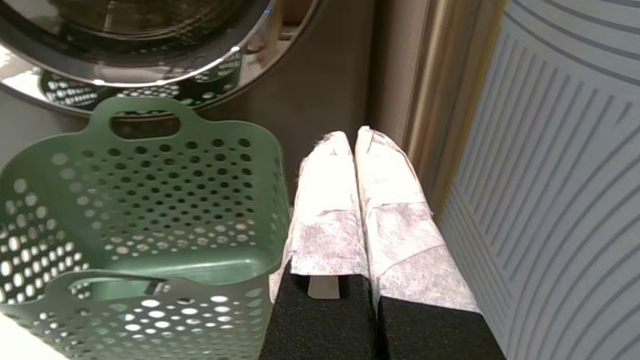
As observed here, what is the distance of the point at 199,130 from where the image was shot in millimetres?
705

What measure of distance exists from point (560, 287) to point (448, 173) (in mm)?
162

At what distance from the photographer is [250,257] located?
887 millimetres

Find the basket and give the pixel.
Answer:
(130,230)

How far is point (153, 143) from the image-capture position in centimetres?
70.9

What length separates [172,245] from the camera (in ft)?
2.86

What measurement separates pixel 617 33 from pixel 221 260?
758 millimetres

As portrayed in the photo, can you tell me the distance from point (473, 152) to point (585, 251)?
0.14 m

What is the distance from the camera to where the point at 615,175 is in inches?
10.31

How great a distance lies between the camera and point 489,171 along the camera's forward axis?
15.49 inches

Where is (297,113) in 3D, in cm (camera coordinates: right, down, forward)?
(-3.9, -11.1, 80.6)

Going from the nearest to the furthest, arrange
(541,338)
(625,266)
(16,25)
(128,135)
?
(625,266) → (541,338) → (16,25) → (128,135)

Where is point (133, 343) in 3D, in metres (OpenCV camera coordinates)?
(-0.242, 0.211, 0.629)

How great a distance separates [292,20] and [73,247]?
504 millimetres

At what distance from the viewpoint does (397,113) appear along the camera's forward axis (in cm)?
84.3

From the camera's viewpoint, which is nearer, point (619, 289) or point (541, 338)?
point (619, 289)

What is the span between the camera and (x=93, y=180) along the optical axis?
74.4 cm

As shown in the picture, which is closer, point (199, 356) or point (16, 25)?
point (16, 25)
